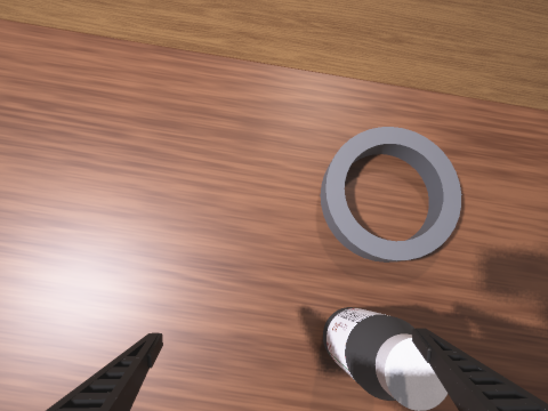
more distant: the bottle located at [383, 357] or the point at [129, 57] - The point at [129, 57].
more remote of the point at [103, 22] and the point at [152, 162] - The point at [103, 22].
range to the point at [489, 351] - 0.279 m.
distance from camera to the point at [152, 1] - 1.393 m.
